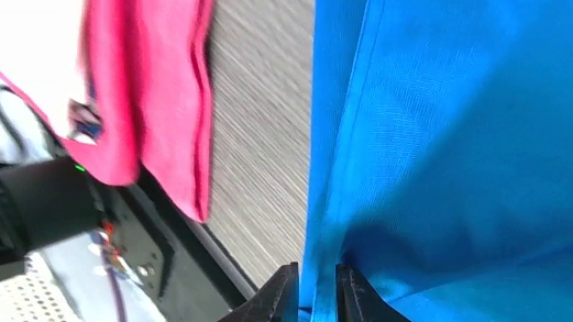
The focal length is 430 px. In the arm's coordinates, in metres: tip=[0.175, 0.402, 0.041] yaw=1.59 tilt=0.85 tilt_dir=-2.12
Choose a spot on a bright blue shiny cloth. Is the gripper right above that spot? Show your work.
Bright blue shiny cloth: at (493, 111)
Going straight down, the gripper lands at: (335, 267)
Error right in the image ≈ 0.039 m
Error up in the image ≈ 0.058 m
Image right, in the arm's axes = (cos(yaw), sin(yaw)) = (cos(1.59), sin(1.59)) = (-0.019, 1.000)
Image up, in the arm's axes = (-sin(yaw), cos(yaw)) = (-1.000, -0.019)
Move = error right × image right + error up × image up = 0.039 × (-0.019, 1.000) + 0.058 × (-1.000, -0.019) = (-0.059, 0.038) m
Goal = tip + move = (0.175, 0.402) + (-0.059, 0.038) = (0.116, 0.440) m
Distance to move = √((-0.059)² + 0.038²) = 0.070 m
Lined up (within 0.02 m)? 0.070 ≥ 0.02, so no
